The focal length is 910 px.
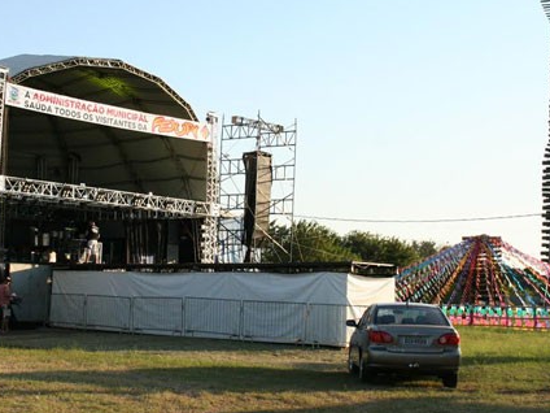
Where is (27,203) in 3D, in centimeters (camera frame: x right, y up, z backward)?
(-908, 12, -3311)

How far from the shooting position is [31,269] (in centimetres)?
2848

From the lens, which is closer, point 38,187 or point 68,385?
point 68,385

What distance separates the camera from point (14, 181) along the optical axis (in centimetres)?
2953

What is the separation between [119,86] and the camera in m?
35.9

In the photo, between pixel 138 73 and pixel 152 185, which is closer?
pixel 138 73

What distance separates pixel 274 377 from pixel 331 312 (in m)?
6.81

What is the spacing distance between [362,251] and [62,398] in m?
65.2

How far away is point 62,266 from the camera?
94.2 feet

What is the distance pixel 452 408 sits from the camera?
1154 cm

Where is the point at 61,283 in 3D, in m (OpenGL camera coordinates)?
(-6.63, -2.40, -28.09)

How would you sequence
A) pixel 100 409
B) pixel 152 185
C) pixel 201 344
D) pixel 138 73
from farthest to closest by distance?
pixel 152 185
pixel 138 73
pixel 201 344
pixel 100 409

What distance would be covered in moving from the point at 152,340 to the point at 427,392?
1101 cm

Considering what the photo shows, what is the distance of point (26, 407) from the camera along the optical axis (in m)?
10.5

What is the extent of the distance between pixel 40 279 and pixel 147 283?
4.87 meters

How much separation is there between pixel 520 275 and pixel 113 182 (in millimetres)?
18405

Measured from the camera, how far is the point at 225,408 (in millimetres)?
11034

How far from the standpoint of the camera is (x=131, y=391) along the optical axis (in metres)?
12.3

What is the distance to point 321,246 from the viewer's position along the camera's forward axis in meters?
70.0

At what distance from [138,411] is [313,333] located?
38.0ft

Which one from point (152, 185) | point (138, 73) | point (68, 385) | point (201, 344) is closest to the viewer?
point (68, 385)

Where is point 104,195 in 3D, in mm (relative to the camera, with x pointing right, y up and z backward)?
(-6225, 401, -33001)
